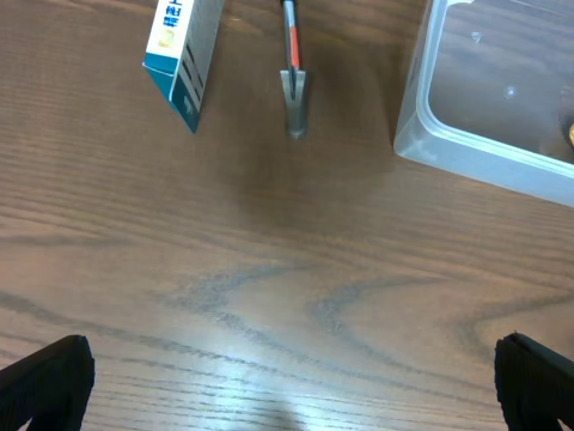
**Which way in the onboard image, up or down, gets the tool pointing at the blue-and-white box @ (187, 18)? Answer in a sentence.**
Nudge it up.

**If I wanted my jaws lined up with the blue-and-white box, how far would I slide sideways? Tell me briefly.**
Something like 7.2 centimetres left.

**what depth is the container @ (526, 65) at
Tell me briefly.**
Looks like 32.7 centimetres.

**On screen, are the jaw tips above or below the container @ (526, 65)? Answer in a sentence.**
In the shot, the jaw tips are below the container @ (526, 65).

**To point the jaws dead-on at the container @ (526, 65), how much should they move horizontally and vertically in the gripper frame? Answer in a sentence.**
Shift 18.8 centimetres right and 4.3 centimetres up.

